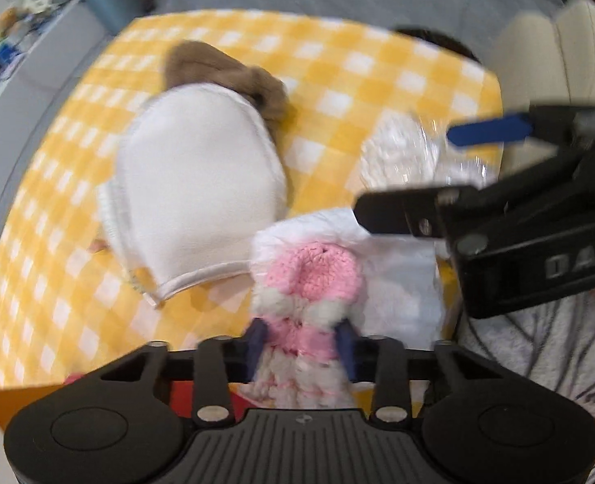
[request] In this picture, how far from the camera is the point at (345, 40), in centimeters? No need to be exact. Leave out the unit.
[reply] 28
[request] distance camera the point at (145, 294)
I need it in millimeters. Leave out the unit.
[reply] 228
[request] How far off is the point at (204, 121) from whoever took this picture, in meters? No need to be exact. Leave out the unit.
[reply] 0.22
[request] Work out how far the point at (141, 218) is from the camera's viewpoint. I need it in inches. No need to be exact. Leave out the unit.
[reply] 8
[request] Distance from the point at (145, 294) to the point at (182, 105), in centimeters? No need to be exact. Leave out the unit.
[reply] 16
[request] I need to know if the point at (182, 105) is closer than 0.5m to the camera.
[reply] Yes.
